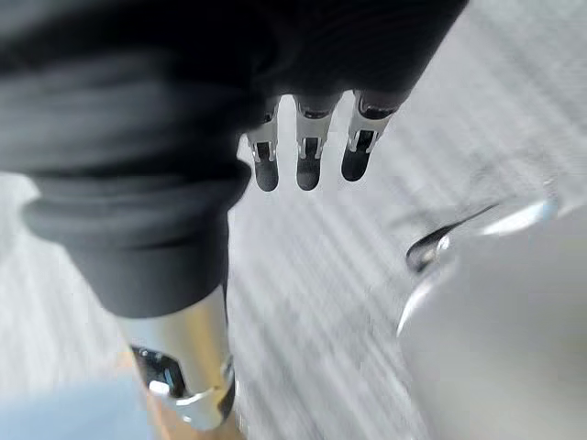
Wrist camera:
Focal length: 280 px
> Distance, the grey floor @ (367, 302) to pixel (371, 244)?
4.6 in
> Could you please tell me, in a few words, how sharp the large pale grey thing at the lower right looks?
Soft and blurry
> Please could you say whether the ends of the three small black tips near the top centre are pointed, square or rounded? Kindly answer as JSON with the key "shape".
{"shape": "rounded"}
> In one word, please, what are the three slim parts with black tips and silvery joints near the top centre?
Fingers
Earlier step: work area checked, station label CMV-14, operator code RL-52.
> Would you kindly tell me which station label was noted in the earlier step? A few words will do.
Station label CMV-14
